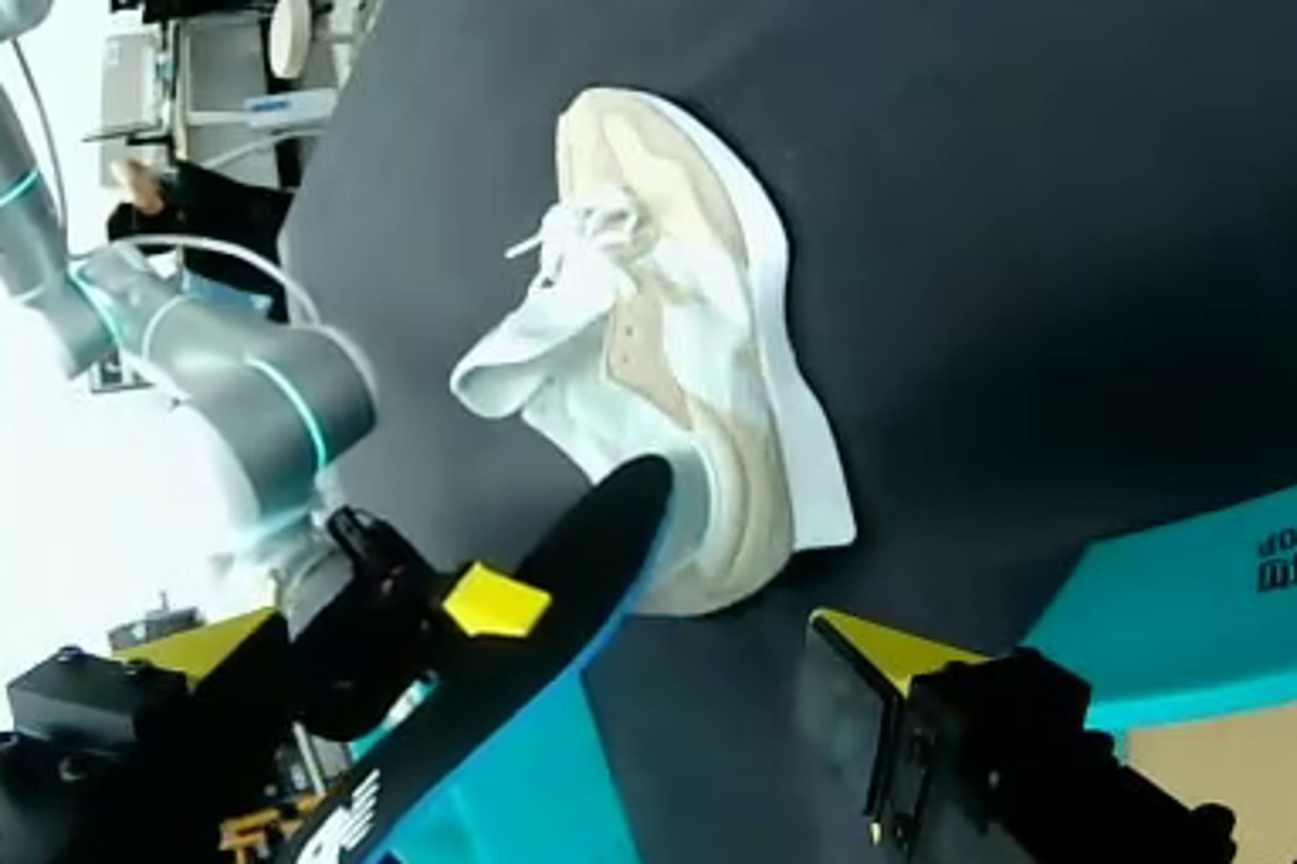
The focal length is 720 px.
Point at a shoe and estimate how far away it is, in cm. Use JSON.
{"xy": [641, 343], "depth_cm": 30.6}
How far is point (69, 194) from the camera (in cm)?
297.7
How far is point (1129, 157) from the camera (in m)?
0.20
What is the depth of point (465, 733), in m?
0.23
